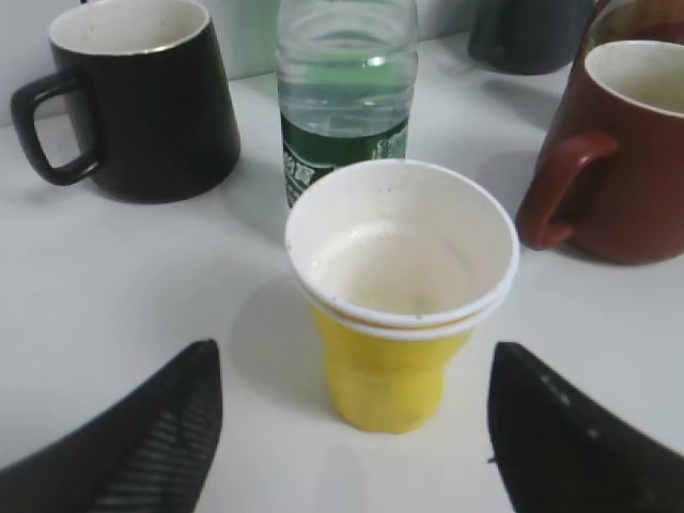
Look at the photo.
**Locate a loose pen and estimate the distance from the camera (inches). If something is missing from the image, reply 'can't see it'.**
can't see it

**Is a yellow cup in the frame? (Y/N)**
Y

